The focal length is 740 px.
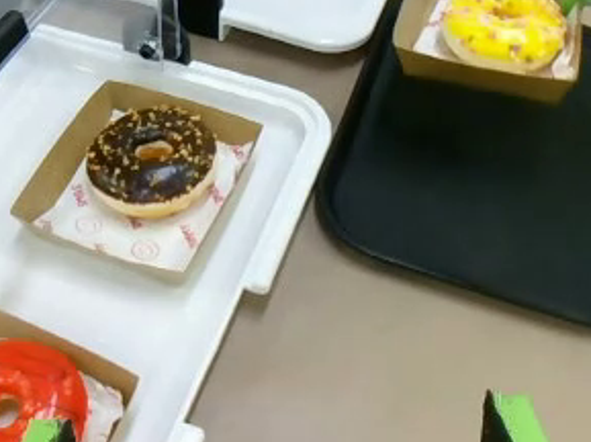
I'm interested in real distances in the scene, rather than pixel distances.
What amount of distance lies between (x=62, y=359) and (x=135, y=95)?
0.729ft

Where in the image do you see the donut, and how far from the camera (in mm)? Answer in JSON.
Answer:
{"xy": [504, 19], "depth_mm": 522}

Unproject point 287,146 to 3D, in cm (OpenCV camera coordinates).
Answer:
(-0.6, -5.6, 55.1)

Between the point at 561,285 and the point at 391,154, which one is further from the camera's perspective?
the point at 391,154

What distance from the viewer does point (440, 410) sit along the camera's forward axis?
45.0cm

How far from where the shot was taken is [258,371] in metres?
0.46

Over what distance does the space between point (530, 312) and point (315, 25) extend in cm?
31.4

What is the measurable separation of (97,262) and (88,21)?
24.6 cm

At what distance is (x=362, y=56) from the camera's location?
63.7 centimetres

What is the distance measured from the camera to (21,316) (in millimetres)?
453

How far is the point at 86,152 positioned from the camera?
507 mm

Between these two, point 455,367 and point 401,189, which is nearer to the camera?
point 455,367

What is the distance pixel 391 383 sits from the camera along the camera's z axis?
1.502 feet

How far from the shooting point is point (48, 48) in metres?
0.59

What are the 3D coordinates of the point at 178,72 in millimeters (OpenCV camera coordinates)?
(-91, -117, 573)

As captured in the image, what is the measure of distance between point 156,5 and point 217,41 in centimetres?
10.5

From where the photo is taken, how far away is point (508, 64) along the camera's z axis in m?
0.51
